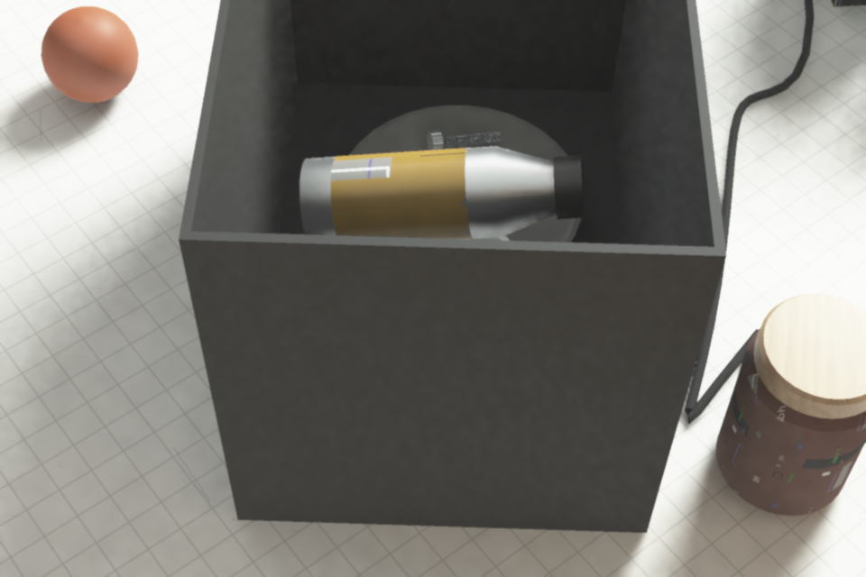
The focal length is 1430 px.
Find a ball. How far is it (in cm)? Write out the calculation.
Pixel: (89, 54)
Endpoints: (54, 19), (124, 88)
Apparent size = √((124 - 54)² + (88 - 19)²) = 98 px
Real size ≈ 5.5 cm
Distance from the camera = focal length × real size / apparent size = 1430 × 5.5 / 98 = 80.3 cm
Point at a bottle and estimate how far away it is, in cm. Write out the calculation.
Pixel: (437, 193)
Endpoints: (301, 204), (582, 186)
Apparent size = √((582 - 301)² + (204 - 186)²) = 282 px
Real size ≈ 13.3 cm
Distance from the camera = focal length × real size / apparent size = 1430 × 13.3 / 282 = 67.4 cm
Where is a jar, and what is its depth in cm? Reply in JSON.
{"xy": [797, 407], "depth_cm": 62.8}
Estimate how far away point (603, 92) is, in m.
0.87
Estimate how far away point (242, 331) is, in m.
0.57
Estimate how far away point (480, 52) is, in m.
0.85
